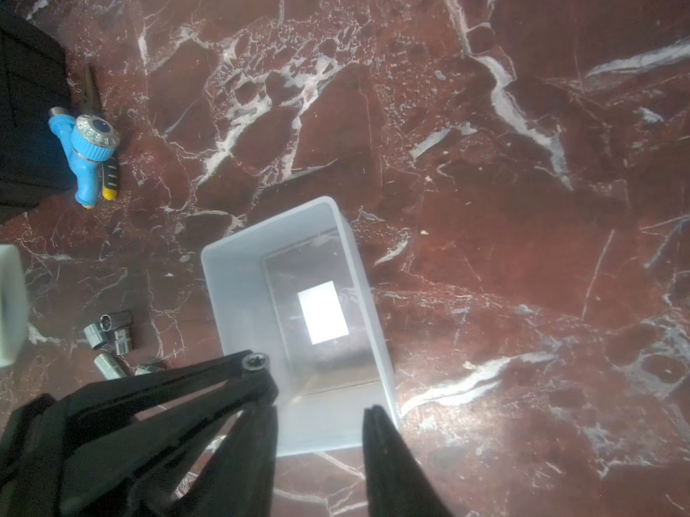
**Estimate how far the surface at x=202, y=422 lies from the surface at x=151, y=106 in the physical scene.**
33.6 centimetres

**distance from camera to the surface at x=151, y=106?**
30.9 centimetres

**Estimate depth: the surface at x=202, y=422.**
11.9 centimetres

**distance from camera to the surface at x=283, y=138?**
27.0 centimetres

